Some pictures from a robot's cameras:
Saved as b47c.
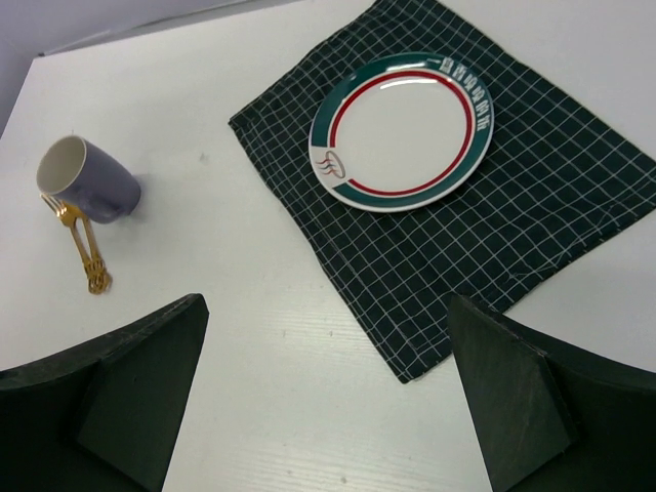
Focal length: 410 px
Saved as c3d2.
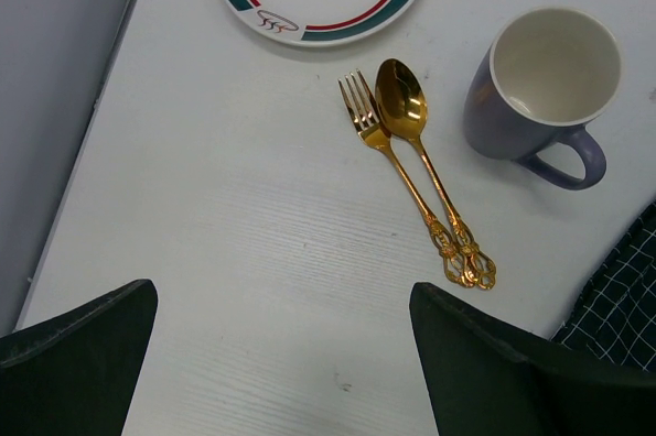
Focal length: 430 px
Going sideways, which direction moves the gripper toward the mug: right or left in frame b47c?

left

